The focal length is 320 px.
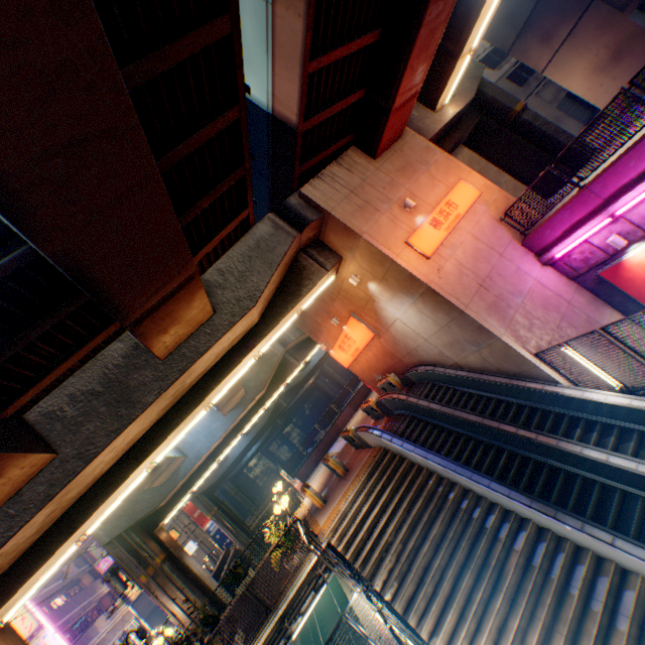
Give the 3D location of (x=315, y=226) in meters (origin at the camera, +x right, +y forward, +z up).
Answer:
(-0.26, 12.64, 3.77)

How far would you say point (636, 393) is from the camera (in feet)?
31.0

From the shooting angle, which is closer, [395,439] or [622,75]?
[395,439]

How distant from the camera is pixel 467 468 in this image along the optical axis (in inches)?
398

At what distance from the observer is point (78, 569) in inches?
1353

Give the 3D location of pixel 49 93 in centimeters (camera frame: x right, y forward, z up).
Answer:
(-298, 352, 250)

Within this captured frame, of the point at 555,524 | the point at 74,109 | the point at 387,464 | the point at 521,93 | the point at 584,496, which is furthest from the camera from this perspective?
the point at 521,93

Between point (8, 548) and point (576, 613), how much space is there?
13.2 meters

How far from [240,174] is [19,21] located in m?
6.60

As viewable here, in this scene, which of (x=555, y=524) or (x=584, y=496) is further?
(x=584, y=496)

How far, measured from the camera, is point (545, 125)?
18.0m

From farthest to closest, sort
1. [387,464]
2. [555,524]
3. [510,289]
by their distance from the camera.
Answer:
1. [387,464]
2. [510,289]
3. [555,524]

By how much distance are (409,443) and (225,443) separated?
1543 centimetres

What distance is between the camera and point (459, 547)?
927cm

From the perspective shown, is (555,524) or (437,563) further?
(437,563)

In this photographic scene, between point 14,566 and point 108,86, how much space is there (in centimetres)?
1157

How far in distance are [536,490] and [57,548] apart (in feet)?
44.5

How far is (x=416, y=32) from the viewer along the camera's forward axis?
9445 mm

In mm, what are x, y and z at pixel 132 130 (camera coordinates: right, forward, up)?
(-2658, 4512, 2686)

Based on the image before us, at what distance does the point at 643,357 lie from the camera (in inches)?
334

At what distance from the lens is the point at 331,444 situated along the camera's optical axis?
27703 millimetres

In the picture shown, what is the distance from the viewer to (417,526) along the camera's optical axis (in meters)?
10.4

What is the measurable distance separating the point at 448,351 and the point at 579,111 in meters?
36.2
